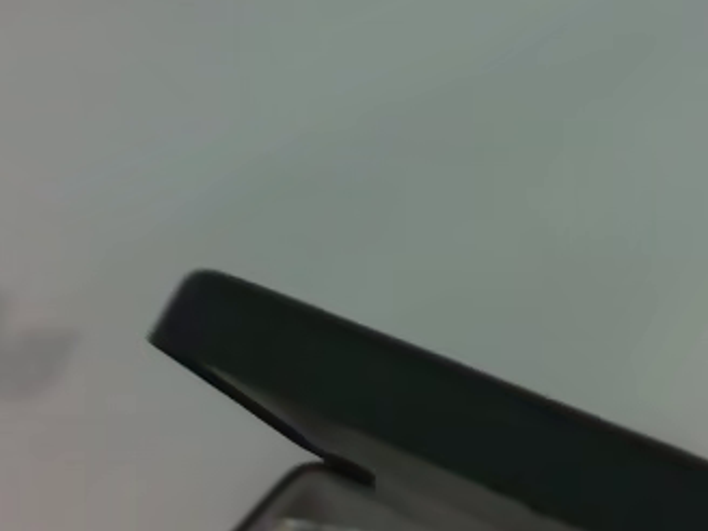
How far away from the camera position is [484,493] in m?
0.20

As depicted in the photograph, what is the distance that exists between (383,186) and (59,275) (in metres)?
0.10

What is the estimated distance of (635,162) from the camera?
0.38 metres

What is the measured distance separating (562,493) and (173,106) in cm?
28.6

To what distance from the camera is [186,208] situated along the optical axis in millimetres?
399

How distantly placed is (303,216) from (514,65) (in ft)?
0.32

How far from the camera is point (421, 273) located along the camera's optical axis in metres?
0.36

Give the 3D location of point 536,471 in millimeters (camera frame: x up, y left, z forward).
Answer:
(-30, -27, 192)

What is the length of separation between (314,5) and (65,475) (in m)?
0.23

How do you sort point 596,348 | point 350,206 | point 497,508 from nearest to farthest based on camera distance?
point 497,508
point 596,348
point 350,206

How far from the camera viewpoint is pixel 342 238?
1.227ft

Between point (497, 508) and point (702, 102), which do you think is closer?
point (497, 508)

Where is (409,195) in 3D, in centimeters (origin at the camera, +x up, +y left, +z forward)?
(2.1, -1.6, 38.4)

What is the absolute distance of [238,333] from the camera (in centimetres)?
22.8

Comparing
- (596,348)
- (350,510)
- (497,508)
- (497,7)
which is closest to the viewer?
(497,508)

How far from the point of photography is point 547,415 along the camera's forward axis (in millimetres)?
194

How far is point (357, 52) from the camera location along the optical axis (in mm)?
453

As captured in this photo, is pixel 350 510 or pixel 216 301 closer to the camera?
pixel 216 301

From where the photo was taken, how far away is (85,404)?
0.34 metres

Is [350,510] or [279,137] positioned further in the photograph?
[279,137]

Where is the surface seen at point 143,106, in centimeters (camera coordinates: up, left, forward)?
(5.4, 7.1, 44.9)

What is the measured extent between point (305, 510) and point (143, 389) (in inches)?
3.02

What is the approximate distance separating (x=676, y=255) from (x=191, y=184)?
0.500ft
